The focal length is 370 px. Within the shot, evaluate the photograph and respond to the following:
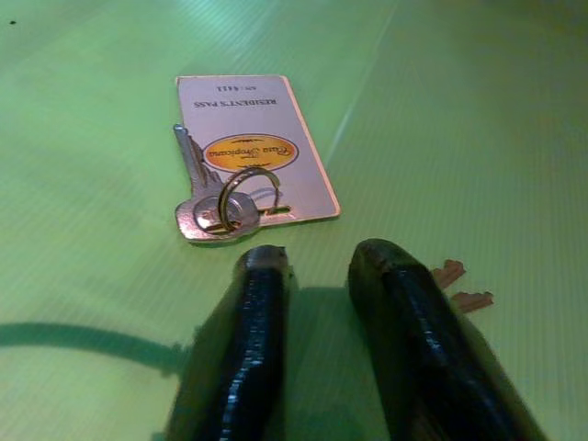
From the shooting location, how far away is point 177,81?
17.1 cm

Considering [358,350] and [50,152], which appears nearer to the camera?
[358,350]

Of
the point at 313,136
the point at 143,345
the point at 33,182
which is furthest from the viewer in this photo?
the point at 313,136

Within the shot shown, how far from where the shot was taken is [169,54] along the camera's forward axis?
181mm

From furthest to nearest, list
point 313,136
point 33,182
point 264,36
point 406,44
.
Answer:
point 406,44 > point 264,36 > point 313,136 > point 33,182

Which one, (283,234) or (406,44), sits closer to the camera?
(283,234)

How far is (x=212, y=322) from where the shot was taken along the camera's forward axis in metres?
0.073

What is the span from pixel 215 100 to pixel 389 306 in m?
0.131

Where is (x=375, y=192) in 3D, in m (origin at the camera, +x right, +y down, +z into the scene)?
(0.035, -0.011, 0.159)

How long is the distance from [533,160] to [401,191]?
0.090 meters

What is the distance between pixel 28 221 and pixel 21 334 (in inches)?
1.49

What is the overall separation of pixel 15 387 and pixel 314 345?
81 millimetres

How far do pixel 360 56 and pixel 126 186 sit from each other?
15.5 cm

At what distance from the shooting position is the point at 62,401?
3.80 inches

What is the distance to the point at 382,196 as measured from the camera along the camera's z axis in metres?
0.159

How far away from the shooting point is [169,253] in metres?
0.125

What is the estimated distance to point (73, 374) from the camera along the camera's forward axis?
3.95 inches

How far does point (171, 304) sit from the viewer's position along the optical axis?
115mm

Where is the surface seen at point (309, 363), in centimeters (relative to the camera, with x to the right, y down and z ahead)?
(0.4, 4.3, 11.0)

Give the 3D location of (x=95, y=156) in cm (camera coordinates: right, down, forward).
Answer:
(-7.6, -2.4, 14.0)

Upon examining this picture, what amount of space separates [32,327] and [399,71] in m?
0.213

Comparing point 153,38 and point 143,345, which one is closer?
point 143,345

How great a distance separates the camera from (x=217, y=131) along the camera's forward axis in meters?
0.159
